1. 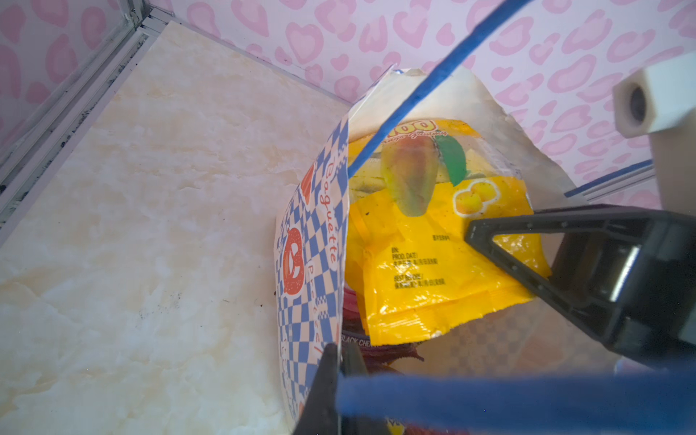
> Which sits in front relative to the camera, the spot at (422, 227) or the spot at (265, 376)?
spot at (422, 227)
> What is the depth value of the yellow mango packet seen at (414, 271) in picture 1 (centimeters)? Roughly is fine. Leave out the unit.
15
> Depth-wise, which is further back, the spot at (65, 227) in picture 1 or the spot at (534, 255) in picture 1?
spot at (65, 227) in picture 1
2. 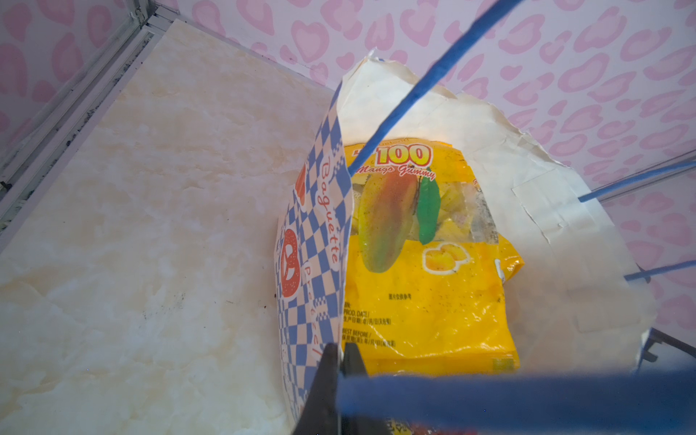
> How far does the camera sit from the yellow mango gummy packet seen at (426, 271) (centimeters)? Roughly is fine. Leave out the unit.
17
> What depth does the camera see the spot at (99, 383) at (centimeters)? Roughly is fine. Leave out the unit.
24
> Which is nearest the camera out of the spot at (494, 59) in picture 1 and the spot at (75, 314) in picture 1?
spot at (75, 314) in picture 1
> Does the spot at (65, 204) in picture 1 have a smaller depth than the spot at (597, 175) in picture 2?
Yes
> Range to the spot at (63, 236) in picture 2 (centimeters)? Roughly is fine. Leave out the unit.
27
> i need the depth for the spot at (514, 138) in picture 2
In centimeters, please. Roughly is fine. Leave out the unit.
22
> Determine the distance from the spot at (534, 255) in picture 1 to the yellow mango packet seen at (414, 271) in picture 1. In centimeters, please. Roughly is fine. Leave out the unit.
8
